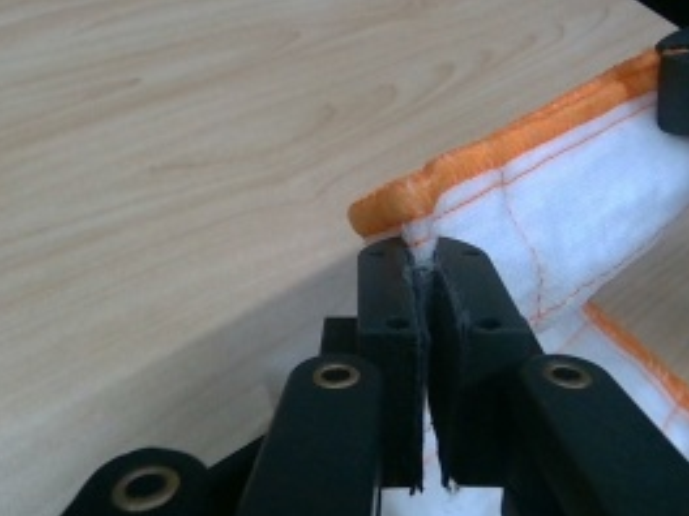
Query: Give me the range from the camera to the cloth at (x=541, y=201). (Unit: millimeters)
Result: I'd estimate 118 millimeters.
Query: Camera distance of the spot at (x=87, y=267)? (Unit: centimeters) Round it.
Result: It's 21 centimeters away.
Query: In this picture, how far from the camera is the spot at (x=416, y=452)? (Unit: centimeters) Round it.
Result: About 8 centimeters from the camera.
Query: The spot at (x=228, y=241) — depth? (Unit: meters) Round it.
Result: The spot at (x=228, y=241) sits about 0.23 meters away.
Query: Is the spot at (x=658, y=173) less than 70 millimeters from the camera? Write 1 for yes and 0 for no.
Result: 0
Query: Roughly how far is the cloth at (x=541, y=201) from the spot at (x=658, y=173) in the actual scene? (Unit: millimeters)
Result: About 57 millimeters, straight-line.
